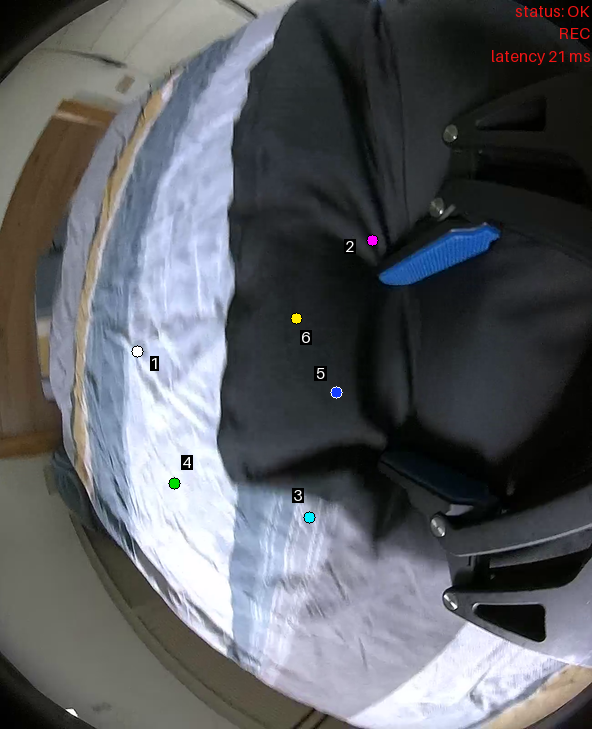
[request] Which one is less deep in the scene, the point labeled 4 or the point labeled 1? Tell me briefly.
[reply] I'd say the point labeled 4.
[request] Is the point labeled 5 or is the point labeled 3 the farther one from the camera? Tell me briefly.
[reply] The point labeled 3 lies farther out.
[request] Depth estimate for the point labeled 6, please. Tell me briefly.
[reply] The camera is 4.5 inches from the point labeled 6.
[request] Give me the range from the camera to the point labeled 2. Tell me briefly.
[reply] Its depth is about 4.5 inches.
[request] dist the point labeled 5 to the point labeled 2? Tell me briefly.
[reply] Roughly 2.7 inches in a straight line.
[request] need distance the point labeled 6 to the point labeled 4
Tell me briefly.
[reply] About 13.5 inches.
